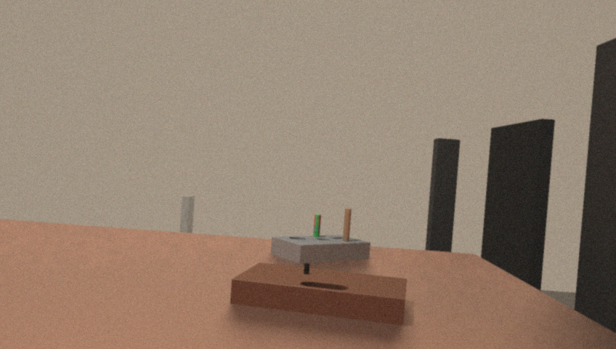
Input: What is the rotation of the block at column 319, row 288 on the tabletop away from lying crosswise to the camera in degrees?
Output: approximately 11 deg
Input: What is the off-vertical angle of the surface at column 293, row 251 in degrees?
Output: approximately 0 deg
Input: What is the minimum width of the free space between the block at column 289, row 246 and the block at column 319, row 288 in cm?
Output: approximately 15.9 centimetres
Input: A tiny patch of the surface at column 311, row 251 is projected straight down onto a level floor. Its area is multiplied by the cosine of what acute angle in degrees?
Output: approximately 90 deg
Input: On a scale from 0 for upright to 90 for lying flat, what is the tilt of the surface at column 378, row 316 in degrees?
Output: approximately 0 deg
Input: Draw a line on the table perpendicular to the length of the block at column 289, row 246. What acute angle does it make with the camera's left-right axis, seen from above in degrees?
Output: approximately 54 deg
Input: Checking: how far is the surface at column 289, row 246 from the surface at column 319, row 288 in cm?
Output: approximately 29.5 centimetres
